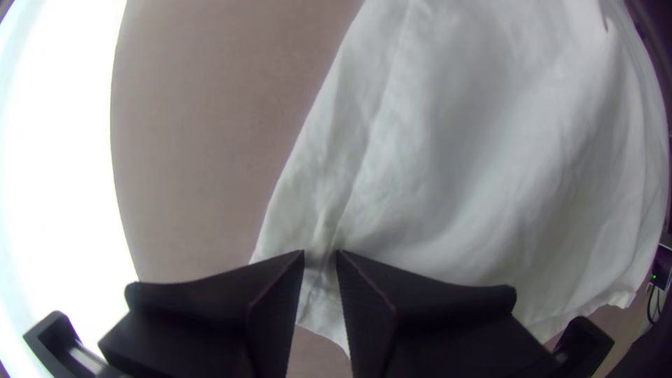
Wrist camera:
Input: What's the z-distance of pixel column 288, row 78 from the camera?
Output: 119 millimetres
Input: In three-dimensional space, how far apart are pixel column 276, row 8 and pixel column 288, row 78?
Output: 53 millimetres
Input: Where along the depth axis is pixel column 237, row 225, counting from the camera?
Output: 136 millimetres
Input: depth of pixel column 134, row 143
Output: 150 millimetres
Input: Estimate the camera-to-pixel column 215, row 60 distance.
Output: 127 millimetres
